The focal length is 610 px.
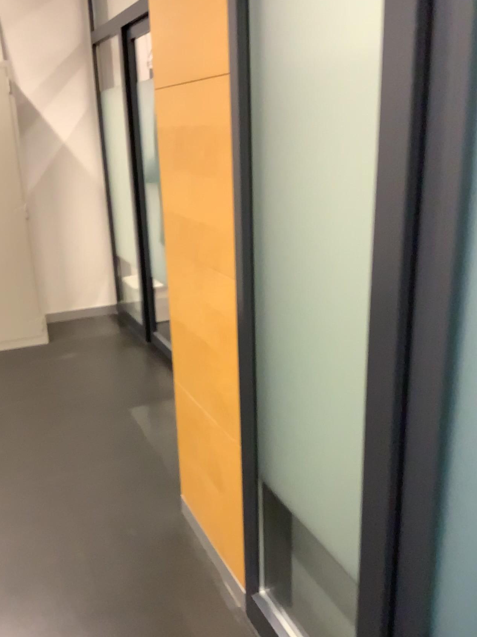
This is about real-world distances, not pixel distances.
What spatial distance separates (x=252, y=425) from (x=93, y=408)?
190cm

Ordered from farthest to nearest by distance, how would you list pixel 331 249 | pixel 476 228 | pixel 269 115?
pixel 269 115
pixel 331 249
pixel 476 228

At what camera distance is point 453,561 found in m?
1.03

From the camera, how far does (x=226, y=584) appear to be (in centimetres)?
203

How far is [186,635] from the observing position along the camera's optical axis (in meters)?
1.82

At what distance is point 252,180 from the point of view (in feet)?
4.85

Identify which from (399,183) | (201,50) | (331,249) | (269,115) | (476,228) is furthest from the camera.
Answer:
(201,50)

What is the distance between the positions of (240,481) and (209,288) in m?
0.56

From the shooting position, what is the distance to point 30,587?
2.03 meters

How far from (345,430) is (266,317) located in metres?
0.40

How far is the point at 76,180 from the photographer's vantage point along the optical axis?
4.74 metres

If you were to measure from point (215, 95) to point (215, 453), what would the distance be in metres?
1.08

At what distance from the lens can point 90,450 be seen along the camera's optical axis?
2.90 meters

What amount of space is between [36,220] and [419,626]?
424 cm

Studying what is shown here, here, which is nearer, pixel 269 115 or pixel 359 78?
pixel 359 78

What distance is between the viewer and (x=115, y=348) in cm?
426

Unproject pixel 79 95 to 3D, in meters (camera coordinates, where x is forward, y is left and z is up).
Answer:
(4.59, 1.20, 1.68)

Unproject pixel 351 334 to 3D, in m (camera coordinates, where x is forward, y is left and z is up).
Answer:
(1.18, -0.22, -0.03)

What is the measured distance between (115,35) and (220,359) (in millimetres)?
3674

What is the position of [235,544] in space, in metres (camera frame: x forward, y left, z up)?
(1.96, 0.01, -0.73)

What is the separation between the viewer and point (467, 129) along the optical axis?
2.83ft

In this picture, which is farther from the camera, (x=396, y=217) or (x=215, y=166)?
(x=215, y=166)

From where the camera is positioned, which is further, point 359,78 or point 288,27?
point 288,27
